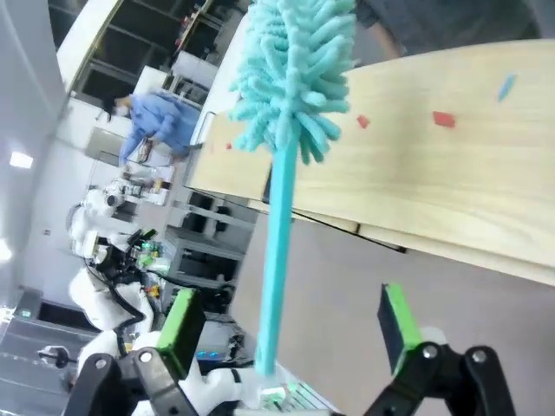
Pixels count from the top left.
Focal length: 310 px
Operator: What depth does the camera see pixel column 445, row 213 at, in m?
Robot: 0.23
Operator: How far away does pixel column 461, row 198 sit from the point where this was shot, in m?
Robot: 0.23
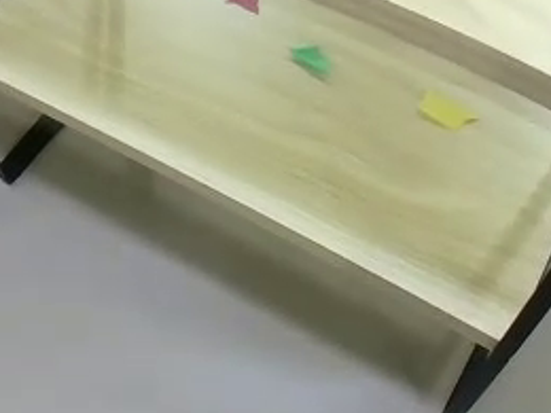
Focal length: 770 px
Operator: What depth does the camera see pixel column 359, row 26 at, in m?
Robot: 0.48
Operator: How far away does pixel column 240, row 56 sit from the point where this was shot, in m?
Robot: 0.47
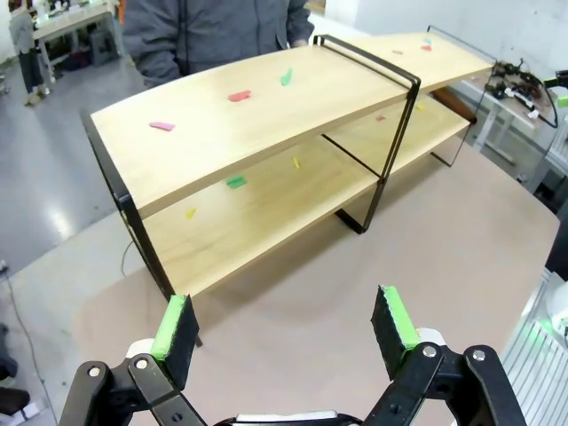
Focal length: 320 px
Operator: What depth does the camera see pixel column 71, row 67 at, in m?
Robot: 2.99
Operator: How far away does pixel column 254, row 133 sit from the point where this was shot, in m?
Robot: 0.32
